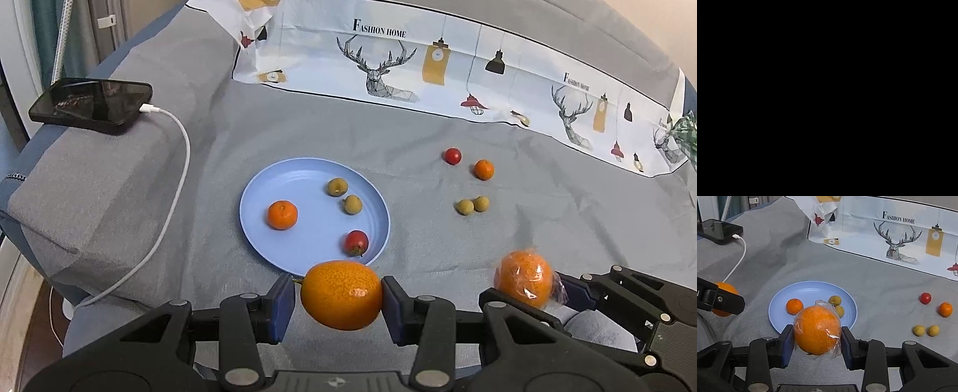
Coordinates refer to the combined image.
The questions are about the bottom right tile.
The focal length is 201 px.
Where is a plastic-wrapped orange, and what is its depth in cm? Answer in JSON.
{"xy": [817, 330], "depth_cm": 12.0}
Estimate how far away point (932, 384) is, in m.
0.05
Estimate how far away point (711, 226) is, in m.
0.44
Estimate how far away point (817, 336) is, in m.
0.12
